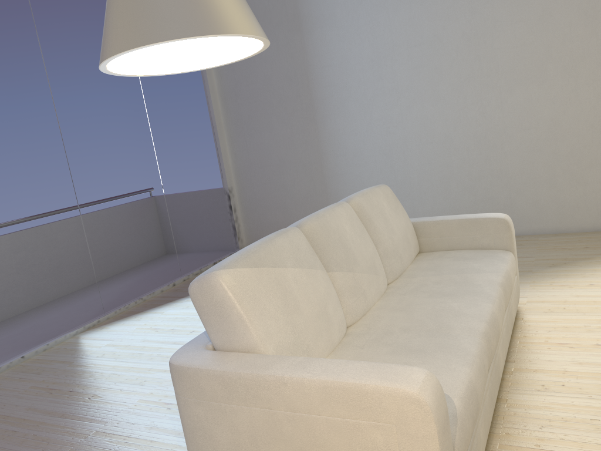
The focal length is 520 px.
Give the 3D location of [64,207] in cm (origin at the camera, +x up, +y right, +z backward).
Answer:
(14, -184, -405)

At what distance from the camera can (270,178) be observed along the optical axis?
5.80m

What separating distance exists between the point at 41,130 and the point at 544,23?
4.10 m

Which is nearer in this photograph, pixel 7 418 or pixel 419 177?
pixel 7 418

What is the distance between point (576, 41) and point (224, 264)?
3864 millimetres

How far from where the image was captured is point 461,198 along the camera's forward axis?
194 inches

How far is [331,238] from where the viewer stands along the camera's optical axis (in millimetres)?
2345

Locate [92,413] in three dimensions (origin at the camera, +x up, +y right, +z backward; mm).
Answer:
(-970, -1077, -2694)

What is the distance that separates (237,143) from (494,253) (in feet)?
11.8

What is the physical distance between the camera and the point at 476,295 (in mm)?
2382

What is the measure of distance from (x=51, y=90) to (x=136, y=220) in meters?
1.29

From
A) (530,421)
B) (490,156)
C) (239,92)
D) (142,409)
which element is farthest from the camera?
(239,92)

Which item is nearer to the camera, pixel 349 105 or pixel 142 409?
pixel 142 409

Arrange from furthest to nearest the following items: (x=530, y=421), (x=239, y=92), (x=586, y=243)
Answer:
1. (x=239, y=92)
2. (x=586, y=243)
3. (x=530, y=421)

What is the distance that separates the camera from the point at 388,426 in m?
1.35

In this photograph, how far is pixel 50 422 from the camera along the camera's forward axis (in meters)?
2.67

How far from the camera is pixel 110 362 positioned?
11.0 ft

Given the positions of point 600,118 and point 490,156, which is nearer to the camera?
point 600,118

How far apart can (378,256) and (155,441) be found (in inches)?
54.0

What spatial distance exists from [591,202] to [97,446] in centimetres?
417

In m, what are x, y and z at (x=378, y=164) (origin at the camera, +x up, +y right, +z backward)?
(0.61, 0.78, -5.20)

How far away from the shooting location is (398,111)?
16.4ft

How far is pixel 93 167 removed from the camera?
432 cm
